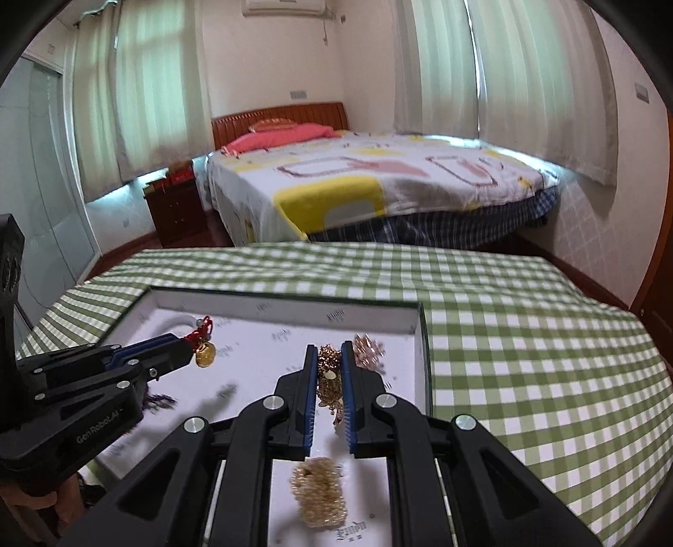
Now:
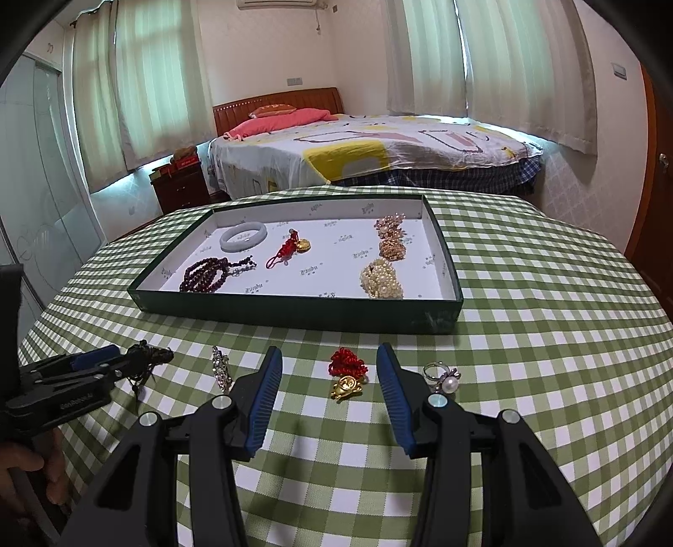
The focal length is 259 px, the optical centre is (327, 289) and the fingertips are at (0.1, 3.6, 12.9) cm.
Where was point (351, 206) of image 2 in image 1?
[311, 311]
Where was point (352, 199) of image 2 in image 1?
[312, 302]
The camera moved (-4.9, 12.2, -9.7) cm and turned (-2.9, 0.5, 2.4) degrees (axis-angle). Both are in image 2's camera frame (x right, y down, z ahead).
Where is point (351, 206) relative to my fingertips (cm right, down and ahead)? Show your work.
In image 1: (311, 311)
Lens distortion: small
Without the rotation = (311, 311) rotated by (2.9, -0.5, -2.4) degrees = (309, 299)
Disparity in y = 299 − 206 = 93 px
Pixels from centre = 299 − 289 = 10 px
Depth = (focal length × move down − pixels from centre × move ahead) / disparity = (259 × 12.2 − 10 × (-9.7)) / 93 = (3159.8 − (-97)) / 93 = 3256.8 / 93 = 35.0 cm
Right of the camera ≈ 3.4 cm
Down from the camera ≈ -11.7 cm
Offset = (right, down, depth) − fingertips = (3.4, -11.7, 35.0) − (0.1, 3.6, 12.9) = (3.3, -15.3, 22.1) cm
Would the fingertips close on that exact spot? no
